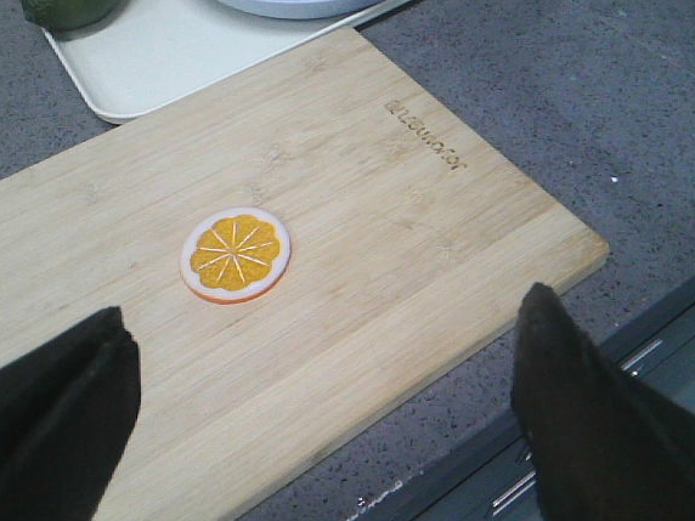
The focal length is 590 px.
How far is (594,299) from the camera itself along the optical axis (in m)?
0.299

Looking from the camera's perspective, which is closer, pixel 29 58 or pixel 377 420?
pixel 377 420

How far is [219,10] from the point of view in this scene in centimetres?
45.4

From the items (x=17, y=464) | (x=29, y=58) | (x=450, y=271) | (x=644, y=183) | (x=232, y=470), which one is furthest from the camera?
(x=29, y=58)

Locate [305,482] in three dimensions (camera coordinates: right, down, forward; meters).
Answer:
(-0.018, 0.094, 0.261)

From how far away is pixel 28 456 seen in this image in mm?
75

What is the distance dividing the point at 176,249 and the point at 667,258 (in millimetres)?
253

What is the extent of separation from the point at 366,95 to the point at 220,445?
0.225m

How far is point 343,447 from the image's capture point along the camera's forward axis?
26.9 cm

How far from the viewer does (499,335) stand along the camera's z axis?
288mm

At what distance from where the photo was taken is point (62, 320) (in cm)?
29.3

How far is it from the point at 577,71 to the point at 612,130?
5.6 cm

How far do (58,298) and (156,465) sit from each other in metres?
0.104

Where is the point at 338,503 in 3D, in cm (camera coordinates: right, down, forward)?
(-0.4, 10.1, 25.6)

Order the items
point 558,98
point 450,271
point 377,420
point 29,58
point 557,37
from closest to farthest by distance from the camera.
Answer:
point 377,420 → point 450,271 → point 558,98 → point 557,37 → point 29,58

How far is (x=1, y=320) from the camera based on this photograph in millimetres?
294

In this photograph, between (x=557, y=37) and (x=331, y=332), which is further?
(x=557, y=37)

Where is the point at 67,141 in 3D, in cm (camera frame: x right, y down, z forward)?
(-18.2, -7.7, 38.3)

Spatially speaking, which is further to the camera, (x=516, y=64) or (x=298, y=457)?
(x=516, y=64)

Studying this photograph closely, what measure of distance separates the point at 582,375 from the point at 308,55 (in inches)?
13.81

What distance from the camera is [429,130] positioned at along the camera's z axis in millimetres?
351

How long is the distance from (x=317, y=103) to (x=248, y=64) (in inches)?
3.06

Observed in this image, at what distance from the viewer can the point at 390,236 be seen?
0.311 meters
